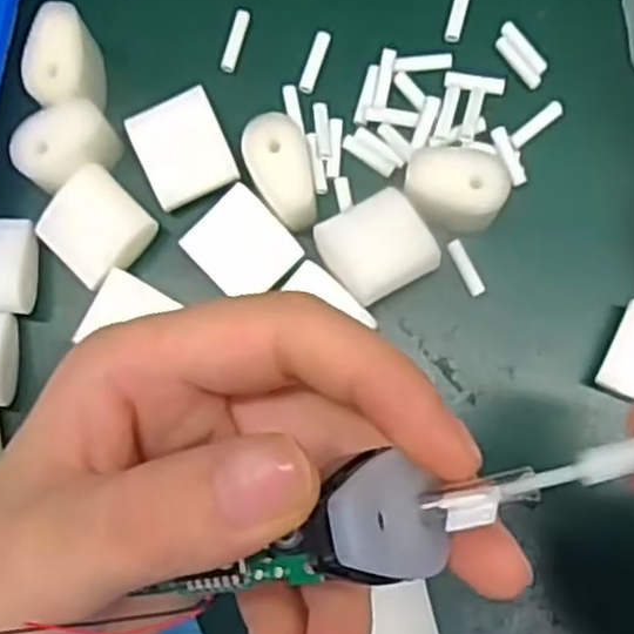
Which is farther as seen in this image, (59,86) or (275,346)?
(59,86)

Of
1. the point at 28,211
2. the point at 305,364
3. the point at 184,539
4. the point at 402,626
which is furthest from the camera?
the point at 28,211

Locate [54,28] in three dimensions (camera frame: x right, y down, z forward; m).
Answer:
(-0.095, -0.102, 0.328)

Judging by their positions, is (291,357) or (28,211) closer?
(291,357)

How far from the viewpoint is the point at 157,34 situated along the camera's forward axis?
359mm

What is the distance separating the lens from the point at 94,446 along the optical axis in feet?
0.509

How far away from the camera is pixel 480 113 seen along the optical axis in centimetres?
34.8

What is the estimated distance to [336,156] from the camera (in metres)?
0.348

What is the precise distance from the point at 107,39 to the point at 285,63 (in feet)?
0.232

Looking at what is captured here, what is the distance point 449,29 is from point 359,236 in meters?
0.092

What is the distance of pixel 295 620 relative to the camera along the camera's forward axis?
155mm

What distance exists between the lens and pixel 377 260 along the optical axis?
32.0 cm

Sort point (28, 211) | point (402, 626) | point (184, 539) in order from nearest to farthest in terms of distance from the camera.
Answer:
point (184, 539), point (402, 626), point (28, 211)

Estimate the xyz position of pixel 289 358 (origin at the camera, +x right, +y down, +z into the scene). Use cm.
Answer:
(-0.5, 0.8, 15.1)

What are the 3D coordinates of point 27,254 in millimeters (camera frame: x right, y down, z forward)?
(-113, -23, 339)

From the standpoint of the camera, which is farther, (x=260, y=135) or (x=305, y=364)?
(x=260, y=135)

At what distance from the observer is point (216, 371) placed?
0.155m

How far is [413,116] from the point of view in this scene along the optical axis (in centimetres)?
34.9

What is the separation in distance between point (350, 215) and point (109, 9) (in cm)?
12.8

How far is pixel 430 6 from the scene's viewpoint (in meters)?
0.357

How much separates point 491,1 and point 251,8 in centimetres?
9.2

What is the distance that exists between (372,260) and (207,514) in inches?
8.10
